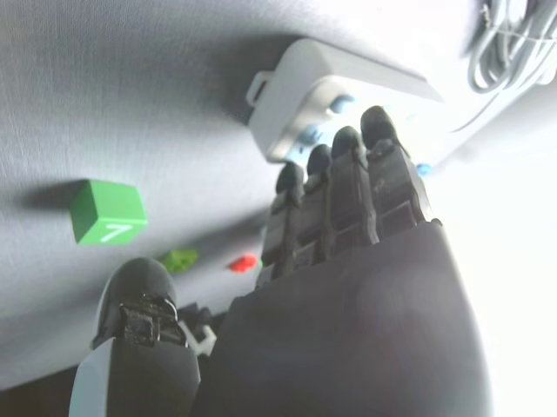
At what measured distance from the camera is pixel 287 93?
0.174 metres

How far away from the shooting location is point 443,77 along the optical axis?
0.277 m

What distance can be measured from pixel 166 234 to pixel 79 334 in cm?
33.4

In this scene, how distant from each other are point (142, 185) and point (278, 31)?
0.150m

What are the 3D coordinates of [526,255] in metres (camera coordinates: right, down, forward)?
(0.426, 0.063, 0.527)

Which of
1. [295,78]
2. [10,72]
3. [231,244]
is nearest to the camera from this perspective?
[10,72]

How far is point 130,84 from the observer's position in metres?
0.152

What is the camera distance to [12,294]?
10.87 inches

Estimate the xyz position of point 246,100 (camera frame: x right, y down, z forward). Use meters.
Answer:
(-0.035, -0.084, 0.198)

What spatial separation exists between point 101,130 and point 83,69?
4.1 cm

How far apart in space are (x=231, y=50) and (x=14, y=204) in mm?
174

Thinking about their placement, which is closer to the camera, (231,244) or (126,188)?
(126,188)

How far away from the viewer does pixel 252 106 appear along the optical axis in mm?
197

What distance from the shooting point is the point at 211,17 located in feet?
0.462

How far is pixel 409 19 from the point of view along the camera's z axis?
0.199 meters

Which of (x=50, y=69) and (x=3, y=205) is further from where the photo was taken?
(x=3, y=205)

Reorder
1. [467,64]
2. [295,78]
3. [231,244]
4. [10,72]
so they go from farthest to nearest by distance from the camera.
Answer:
[231,244] > [467,64] > [295,78] > [10,72]

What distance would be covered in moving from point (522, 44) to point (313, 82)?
199 millimetres

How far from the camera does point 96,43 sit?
5.02 inches

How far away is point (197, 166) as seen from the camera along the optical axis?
0.233m

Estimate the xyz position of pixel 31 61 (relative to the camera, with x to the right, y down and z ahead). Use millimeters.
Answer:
(-117, -71, 122)

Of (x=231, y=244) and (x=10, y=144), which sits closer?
(x=10, y=144)

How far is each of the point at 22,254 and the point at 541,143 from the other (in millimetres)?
655
